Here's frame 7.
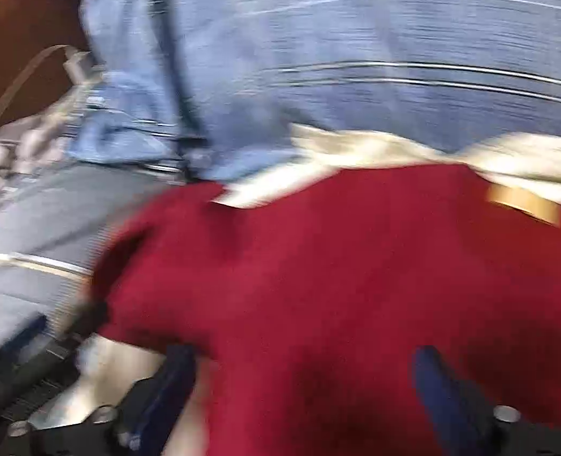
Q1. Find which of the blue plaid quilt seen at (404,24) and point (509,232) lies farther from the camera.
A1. blue plaid quilt seen at (404,24)

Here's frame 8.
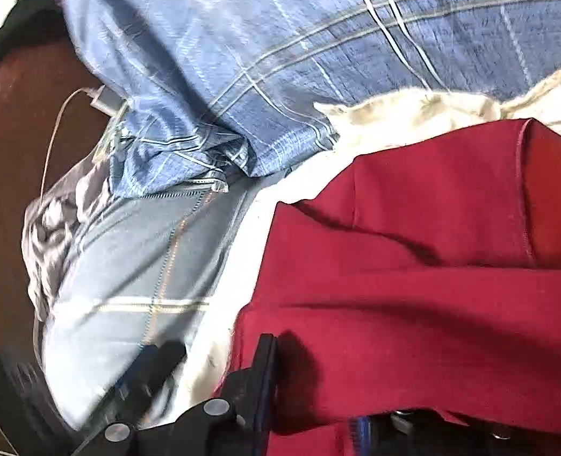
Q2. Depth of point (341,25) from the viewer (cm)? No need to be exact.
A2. 19

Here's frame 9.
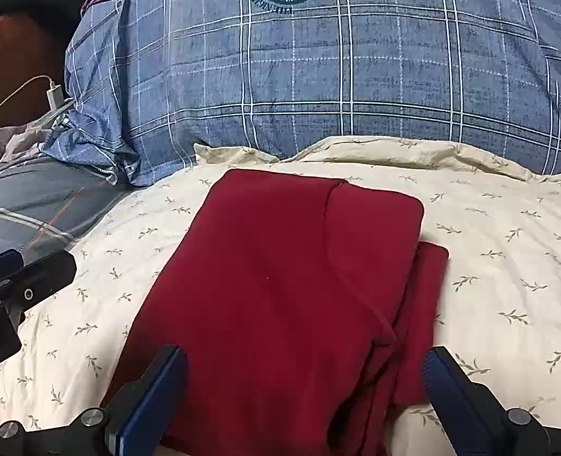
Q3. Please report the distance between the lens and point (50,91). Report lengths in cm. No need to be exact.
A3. 59

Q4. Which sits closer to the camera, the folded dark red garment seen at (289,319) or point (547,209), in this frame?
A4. folded dark red garment seen at (289,319)

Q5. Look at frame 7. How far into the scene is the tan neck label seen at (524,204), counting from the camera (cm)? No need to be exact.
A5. 20

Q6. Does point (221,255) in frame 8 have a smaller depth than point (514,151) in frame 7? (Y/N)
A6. N.

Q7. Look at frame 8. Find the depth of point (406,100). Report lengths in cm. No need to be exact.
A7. 20

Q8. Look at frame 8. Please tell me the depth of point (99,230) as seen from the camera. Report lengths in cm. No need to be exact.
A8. 41

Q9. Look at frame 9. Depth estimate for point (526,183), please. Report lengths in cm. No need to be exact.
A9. 35

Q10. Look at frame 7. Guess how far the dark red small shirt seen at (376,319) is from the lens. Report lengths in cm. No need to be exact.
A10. 18

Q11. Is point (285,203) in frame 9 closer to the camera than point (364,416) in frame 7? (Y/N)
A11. N.

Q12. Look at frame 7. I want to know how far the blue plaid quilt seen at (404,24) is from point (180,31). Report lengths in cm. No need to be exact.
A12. 27

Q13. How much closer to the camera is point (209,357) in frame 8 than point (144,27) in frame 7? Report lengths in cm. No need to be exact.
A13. 8

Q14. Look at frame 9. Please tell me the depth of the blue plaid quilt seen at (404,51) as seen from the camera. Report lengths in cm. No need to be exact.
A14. 40

